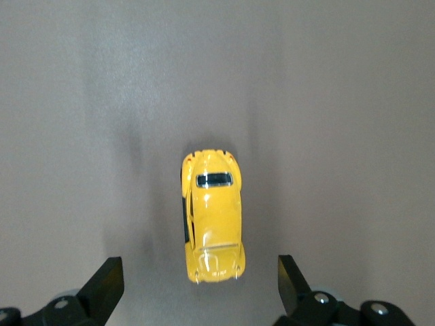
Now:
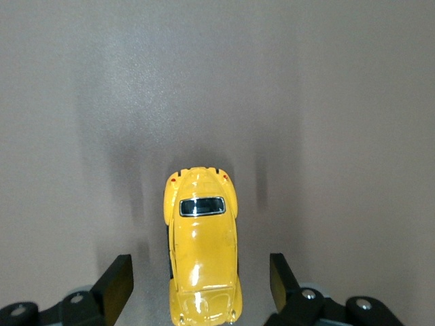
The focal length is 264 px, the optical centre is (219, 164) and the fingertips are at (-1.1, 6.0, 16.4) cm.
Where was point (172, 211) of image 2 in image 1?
[189, 184]
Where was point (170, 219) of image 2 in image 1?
[188, 191]
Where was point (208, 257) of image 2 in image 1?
[218, 221]
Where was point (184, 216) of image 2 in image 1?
[200, 187]
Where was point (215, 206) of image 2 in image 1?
[224, 180]
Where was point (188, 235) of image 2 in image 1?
[202, 202]
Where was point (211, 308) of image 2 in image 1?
[220, 265]
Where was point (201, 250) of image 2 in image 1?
[213, 215]
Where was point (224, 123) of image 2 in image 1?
[229, 114]
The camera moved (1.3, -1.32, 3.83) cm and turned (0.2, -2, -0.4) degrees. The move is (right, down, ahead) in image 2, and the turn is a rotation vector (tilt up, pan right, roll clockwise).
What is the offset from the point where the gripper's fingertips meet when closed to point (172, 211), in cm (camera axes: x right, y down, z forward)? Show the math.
Same point in image 1: (189, 184)
Lens distortion: small
With the camera's turn undone = (189, 184) rotated by (-0.2, 2, 0.4) degrees = (198, 185)
Shift in x = 198 − 172 = 26 px
Pixels from centre = 198 − 219 = -21 px
Depth = (focal length × move right − pixels from centre × move ahead) ÷ shift = (264 × 1.3 − (-21) × 3.83) ÷ 26 = (343.2 − (-80.43)) ÷ 26 = 423.63 ÷ 26 = 16.3 cm
Right of the camera = (x − centre x) × depth ÷ focal length = (172 − 219) × 16.3 ÷ 264 = -2.9 cm
Down from the camera = (y − centre y) × depth ÷ focal length = (211 − 164) × 16.3 ÷ 264 = 2.9 cm
Offset = (right, down, depth) − fingertips = (-2.9, 2.9, 16.3) − (-1.1, 6.0, 16.4) = (-1.8, -3.1, -0.1) cm
If I closed now, would that point be between the fingertips? no
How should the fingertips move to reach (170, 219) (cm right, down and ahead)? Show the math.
Same point in image 1: (188, 191)
Lens distortion: small
With the camera's turn undone = (188, 191) rotated by (-0.2, 2, 0.4) degrees = (197, 192)
Shift in x = 197 − 170 = 27 px
Pixels from centre = 197 − 219 = -22 px
Depth = (focal length × move right − pixels from centre × move ahead) ÷ shift = (264 × 1.3 − (-22) × 3.83) ÷ 27 = (343.2 − (-84.26)) ÷ 27 = 427.46 ÷ 27 = 15.8 cm
Right of the camera = (x − centre x) × depth ÷ focal length = (170 − 219) × 15.8 ÷ 264 = -2.9 cm
Down from the camera = (y − centre y) × depth ÷ focal length = (219 − 164) × 15.8 ÷ 264 = 3.3 cm
Offset = (right, down, depth) − fingertips = (-2.9, 3.3, 15.8) − (-1.1, 6.0, 16.4) = (-1.8, -2.7, -0.6) cm
If I closed now, would that point be between the fingertips? no
